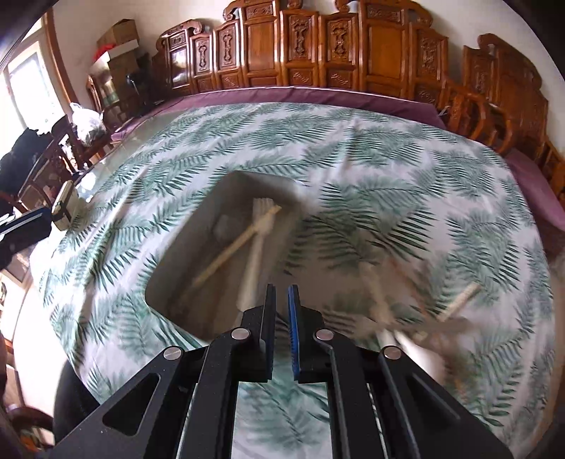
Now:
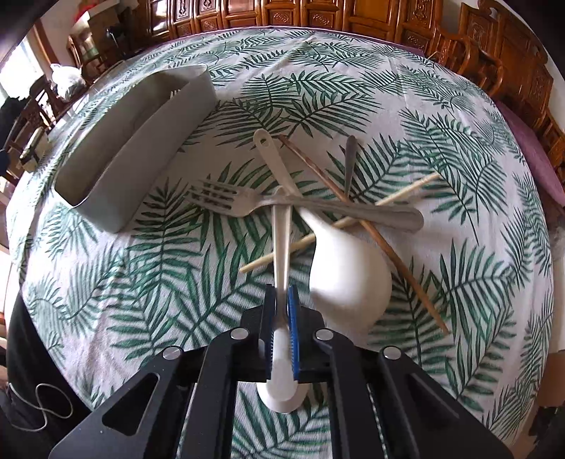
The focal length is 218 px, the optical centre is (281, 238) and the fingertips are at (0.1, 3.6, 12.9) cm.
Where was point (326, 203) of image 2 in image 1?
[412, 326]
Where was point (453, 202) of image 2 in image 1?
[483, 296]
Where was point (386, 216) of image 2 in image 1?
[446, 326]
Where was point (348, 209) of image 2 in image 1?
[423, 327]
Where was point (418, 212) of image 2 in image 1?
[464, 318]
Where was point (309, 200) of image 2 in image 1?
[405, 323]
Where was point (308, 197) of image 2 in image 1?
[401, 318]
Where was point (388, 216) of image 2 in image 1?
[447, 326]
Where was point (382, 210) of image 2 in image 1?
[444, 324]
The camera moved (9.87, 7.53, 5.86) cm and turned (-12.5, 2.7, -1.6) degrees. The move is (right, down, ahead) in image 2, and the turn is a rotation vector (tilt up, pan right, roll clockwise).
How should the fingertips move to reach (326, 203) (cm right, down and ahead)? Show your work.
In image 1: (412, 326)
Lens distortion: too large to triangulate
Depth by eye ~ 14.9 cm
Right of the camera = (x - centre x) * depth / focal length = (326 - 281) * 14.9 / 218 = 3.1 cm
Down from the camera = (y - centre y) * depth / focal length = (203 - 238) * 14.9 / 218 = -2.4 cm
Offset = (right, down, depth) - fingertips = (3.1, -2.4, 14.9) - (0.1, 3.6, 12.9) = (3.0, -6.0, 2.0) cm
Between the fingers? no
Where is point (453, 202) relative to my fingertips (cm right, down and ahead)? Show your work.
In image 1: (483, 296)
Lens distortion: too large to triangulate
Depth by eye ~ 15.5 cm
Right of the camera ~ 16.2 cm
Down from the camera ~ -3.4 cm
Offset = (right, down, depth) - fingertips = (16.2, -3.4, 15.5) - (0.1, 3.6, 12.9) = (16.1, -7.0, 2.6) cm
Between the fingers? no
